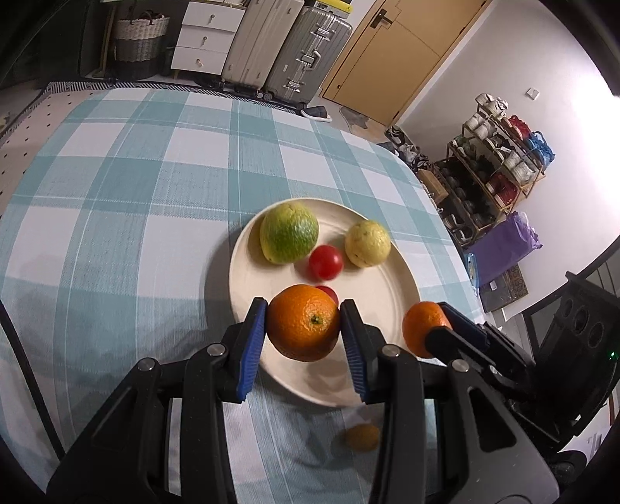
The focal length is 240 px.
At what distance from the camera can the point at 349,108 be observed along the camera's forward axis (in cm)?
213.3

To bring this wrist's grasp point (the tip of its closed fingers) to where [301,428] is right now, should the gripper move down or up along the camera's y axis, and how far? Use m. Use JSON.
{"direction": "down", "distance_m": 0.119}

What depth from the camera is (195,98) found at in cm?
33.4

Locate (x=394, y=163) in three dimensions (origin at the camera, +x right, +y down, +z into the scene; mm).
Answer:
(220, -195, 533)

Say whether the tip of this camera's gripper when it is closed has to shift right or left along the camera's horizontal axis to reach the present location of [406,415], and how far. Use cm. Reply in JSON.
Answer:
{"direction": "right", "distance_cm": 2.7}

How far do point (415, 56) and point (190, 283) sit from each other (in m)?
2.590

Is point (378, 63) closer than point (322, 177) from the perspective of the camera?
No

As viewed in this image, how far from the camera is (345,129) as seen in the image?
175.4 centimetres

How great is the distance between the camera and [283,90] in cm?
148.0

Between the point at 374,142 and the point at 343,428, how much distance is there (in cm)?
207.5

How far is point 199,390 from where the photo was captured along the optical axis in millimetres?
54

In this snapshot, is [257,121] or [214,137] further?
[257,121]

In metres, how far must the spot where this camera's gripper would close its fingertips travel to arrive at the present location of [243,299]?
0.076

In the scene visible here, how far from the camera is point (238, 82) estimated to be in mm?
1365

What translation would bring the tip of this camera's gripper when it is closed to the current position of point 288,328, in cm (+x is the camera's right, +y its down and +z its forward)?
(-0.7, 0.5, -2.4)

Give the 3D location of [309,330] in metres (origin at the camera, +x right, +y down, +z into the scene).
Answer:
(0.003, 0.041, 0.107)

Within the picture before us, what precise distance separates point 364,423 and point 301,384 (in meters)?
0.085

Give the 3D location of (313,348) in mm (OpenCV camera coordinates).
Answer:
(5, 50, 107)

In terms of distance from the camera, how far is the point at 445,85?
168.6 centimetres

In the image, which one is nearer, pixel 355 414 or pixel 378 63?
pixel 355 414

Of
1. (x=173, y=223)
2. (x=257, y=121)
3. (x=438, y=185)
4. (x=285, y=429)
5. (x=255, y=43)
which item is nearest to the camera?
(x=285, y=429)

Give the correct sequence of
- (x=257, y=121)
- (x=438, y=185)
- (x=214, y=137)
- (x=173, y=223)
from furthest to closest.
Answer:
1. (x=438, y=185)
2. (x=257, y=121)
3. (x=214, y=137)
4. (x=173, y=223)

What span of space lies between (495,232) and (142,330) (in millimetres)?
1813

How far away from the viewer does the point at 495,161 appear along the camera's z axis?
4.205ft

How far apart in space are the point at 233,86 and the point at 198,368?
1815 mm

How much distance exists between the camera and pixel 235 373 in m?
0.068

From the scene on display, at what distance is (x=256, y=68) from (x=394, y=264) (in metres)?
1.644
